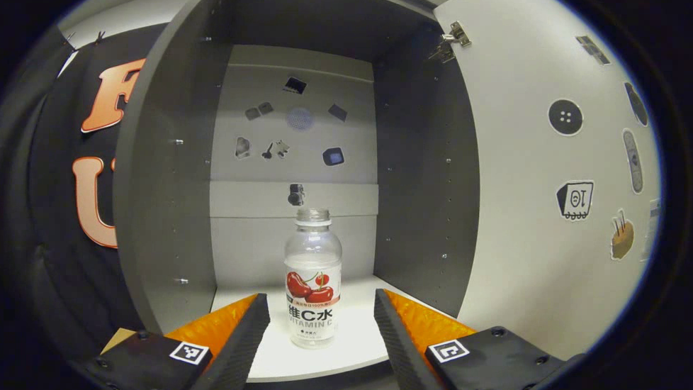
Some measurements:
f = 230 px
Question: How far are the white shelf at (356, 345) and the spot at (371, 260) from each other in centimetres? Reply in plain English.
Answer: Around 30.1 cm, point to point.

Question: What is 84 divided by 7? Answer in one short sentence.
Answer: 84 divided by 7 is 12.

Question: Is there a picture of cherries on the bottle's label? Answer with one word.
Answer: Yes

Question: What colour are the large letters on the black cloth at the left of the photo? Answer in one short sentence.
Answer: The large letters are orange.

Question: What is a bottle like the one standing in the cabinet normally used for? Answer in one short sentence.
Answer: It is normally used for holding a drink.

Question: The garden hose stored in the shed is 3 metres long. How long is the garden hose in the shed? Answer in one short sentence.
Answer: The garden hose is 3 metres long.

